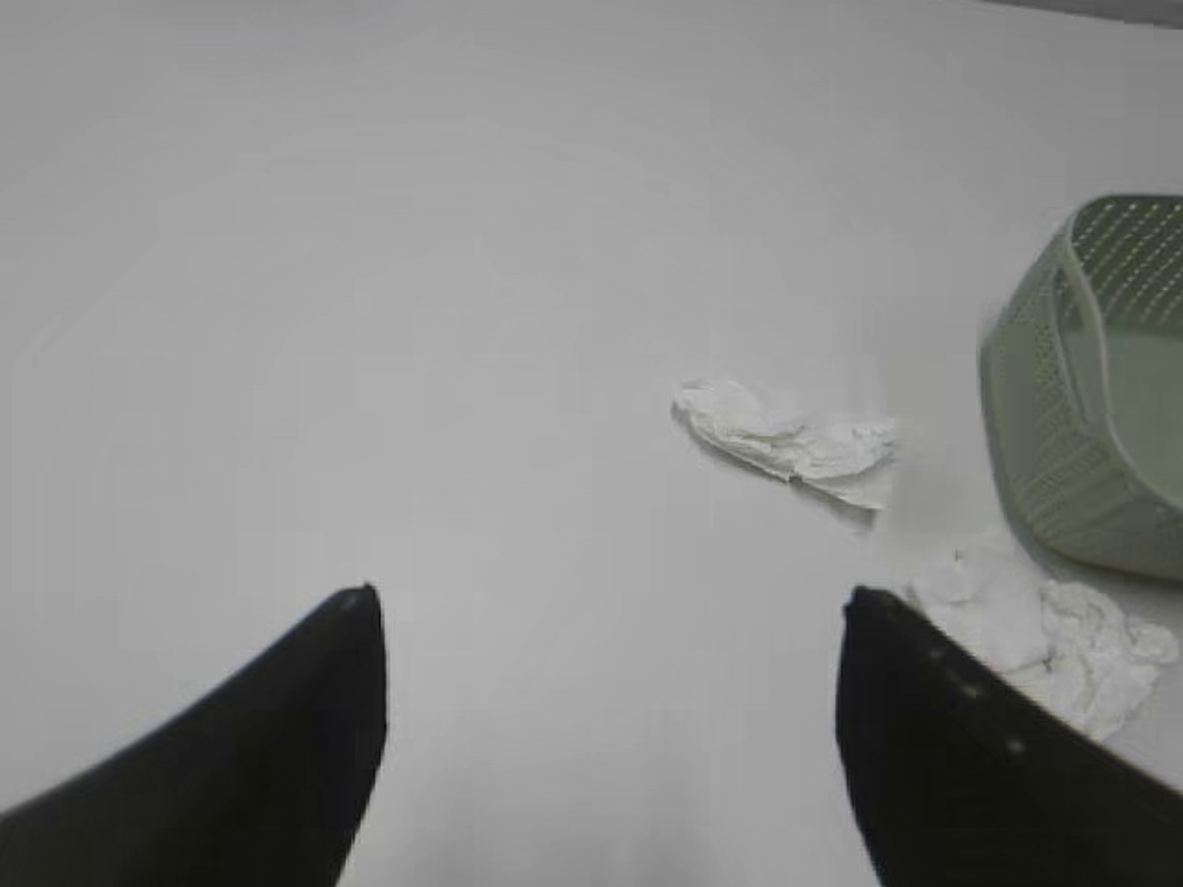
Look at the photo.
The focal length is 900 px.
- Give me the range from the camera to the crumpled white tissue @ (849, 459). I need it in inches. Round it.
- ~16 in
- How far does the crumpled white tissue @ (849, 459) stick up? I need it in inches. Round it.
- ~1 in
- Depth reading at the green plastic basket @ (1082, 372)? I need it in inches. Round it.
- ~15 in
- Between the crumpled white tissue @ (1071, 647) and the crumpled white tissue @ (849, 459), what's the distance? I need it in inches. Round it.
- ~5 in
